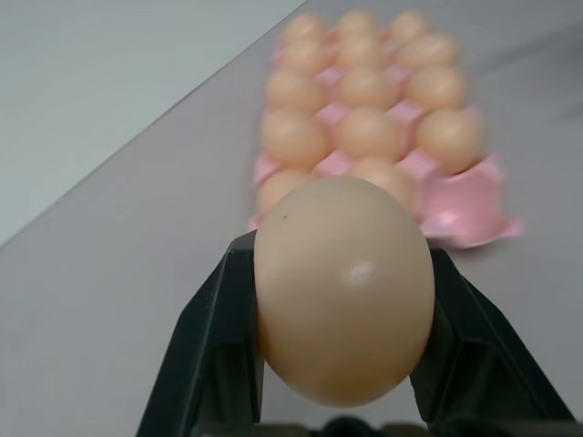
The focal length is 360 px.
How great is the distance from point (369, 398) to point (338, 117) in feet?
0.60

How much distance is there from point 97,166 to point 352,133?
0.19 metres

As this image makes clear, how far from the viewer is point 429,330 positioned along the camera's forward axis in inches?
2.67

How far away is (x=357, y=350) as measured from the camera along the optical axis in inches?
2.51

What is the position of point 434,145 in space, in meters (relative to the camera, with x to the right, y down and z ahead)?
(0.079, -0.042, 0.197)

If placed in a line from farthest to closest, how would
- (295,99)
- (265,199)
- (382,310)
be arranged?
1. (295,99)
2. (265,199)
3. (382,310)

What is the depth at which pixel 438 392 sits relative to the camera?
6.6cm

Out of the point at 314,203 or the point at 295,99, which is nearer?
the point at 314,203

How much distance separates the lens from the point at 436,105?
0.22 m

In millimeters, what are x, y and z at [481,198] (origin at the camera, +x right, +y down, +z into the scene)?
(106, -13, 199)

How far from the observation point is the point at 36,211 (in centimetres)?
23.8

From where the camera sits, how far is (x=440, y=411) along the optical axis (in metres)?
0.07

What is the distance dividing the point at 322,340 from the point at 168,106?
29.0 centimetres

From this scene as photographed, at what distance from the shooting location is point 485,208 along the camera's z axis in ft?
0.65

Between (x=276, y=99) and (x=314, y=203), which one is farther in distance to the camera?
(x=276, y=99)

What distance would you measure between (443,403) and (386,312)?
0.070 feet

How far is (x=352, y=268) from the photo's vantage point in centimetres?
6.4

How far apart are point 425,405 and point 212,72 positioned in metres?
0.34

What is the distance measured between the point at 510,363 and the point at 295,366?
0.04 metres

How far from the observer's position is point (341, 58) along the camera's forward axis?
26.3cm

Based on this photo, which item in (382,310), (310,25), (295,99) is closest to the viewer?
(382,310)

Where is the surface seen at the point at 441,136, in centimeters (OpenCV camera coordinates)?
(8.2, -4.7, 19.5)

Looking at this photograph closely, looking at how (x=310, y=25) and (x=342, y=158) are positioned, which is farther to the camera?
(x=310, y=25)
